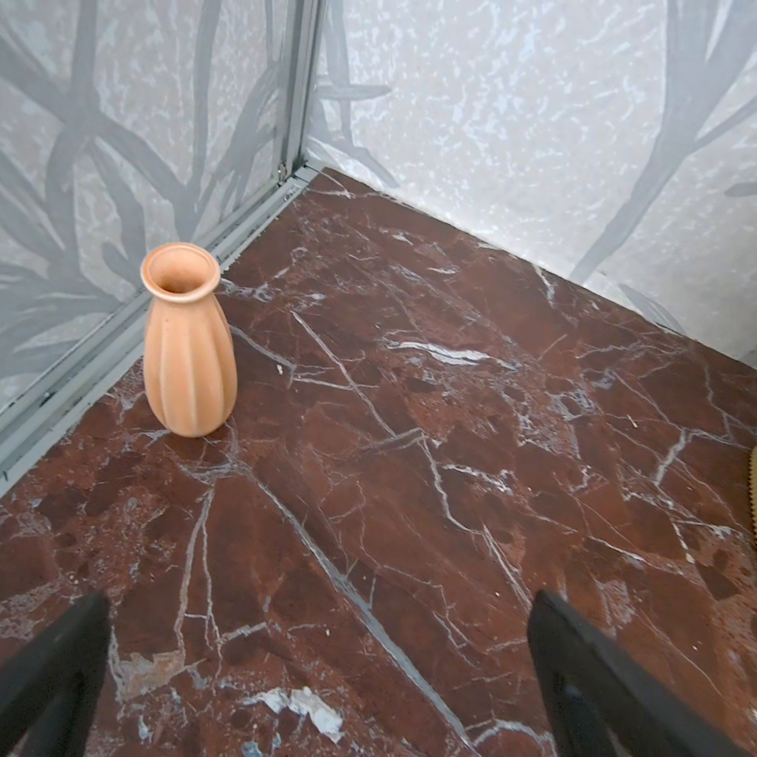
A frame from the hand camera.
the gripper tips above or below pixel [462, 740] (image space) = Above.
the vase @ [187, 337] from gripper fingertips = 0.17 m.
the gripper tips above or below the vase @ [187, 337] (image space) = Below.
